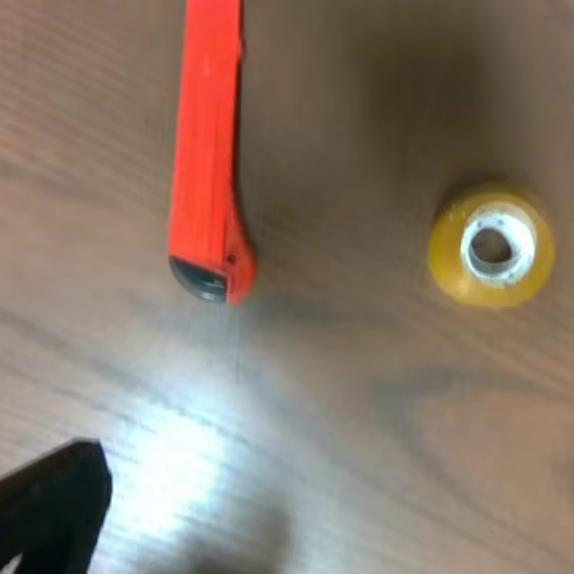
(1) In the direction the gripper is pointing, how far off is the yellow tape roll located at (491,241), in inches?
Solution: 6.8 inches
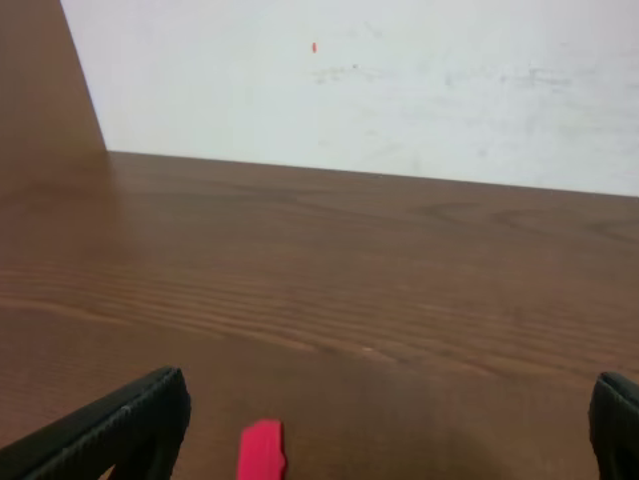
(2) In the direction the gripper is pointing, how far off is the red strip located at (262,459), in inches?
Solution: 3.8 inches
